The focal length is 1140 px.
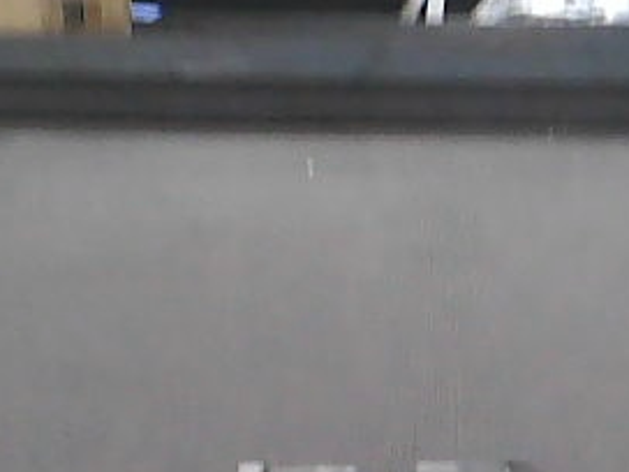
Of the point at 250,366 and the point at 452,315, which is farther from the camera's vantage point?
the point at 452,315

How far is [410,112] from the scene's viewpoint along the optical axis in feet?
3.170

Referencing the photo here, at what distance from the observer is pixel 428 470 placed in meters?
0.114

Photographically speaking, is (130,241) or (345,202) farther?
(345,202)

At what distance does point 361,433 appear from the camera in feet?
1.715

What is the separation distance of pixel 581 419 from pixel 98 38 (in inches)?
23.65

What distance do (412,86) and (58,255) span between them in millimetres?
356

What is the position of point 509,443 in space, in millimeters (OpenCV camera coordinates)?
(88, 93, 511)

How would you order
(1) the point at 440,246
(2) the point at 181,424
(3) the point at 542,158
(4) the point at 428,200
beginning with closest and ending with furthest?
(2) the point at 181,424 < (1) the point at 440,246 < (4) the point at 428,200 < (3) the point at 542,158

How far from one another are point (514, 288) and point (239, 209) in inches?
8.82

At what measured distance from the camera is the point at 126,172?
2.900 feet

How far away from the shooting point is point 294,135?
0.957 metres

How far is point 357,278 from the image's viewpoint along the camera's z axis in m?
0.685

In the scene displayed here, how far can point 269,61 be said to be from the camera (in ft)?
3.151

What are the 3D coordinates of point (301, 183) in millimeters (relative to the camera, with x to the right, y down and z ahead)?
(-10, -39, 850)

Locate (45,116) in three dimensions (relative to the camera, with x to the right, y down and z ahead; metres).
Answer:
(-0.235, -0.104, 1.018)

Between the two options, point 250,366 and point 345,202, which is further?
point 345,202

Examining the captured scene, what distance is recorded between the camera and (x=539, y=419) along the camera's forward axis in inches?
20.71

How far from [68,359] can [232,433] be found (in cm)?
12.1

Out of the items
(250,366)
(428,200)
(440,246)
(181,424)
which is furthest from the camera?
(428,200)

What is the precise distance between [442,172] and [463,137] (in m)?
0.087

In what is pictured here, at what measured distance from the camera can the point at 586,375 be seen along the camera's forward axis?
0.563 m

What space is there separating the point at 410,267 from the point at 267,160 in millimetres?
233
